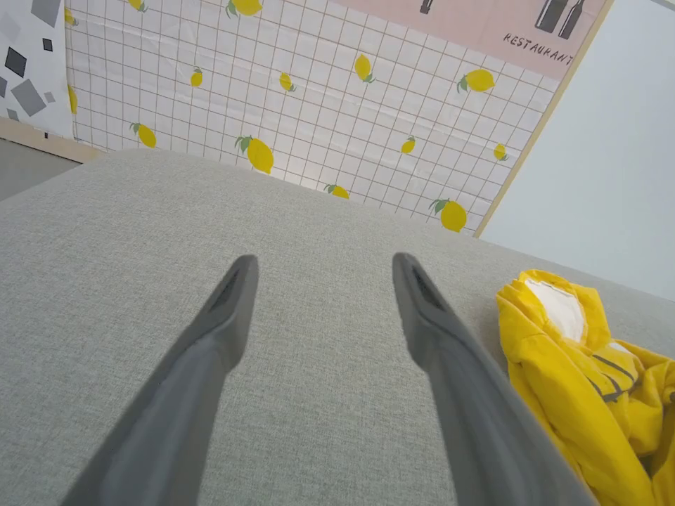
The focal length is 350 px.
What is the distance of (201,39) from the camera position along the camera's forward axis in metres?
0.814

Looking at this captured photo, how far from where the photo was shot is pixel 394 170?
38.15 inches

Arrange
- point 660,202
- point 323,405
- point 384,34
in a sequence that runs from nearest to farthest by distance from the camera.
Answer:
point 323,405, point 384,34, point 660,202

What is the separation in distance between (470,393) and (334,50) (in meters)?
0.915

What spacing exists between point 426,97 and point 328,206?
58.3 centimetres

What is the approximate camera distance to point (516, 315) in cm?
26.2

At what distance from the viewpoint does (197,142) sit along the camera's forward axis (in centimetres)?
95.9

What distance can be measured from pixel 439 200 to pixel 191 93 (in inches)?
29.82

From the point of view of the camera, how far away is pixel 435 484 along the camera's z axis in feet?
0.645

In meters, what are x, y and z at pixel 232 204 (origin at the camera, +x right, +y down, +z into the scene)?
(-0.117, -0.054, 0.372)

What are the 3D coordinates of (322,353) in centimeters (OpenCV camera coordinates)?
(-1.1, 7.0, 24.2)

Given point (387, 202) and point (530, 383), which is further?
point (387, 202)

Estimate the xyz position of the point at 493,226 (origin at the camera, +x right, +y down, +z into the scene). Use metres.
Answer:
(0.538, -0.094, 1.218)

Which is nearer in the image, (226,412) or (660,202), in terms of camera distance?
(226,412)

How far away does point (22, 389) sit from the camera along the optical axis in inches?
6.58

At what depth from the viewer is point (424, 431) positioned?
0.219 metres

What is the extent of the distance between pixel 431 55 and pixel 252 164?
54.7 centimetres

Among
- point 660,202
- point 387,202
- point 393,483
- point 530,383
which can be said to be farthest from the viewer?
point 660,202

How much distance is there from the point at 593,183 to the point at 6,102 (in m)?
1.850

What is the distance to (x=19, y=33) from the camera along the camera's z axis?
813mm

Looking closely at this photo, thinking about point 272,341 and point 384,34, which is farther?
point 384,34

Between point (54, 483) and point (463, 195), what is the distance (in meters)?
1.017

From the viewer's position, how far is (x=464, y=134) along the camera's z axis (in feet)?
2.978
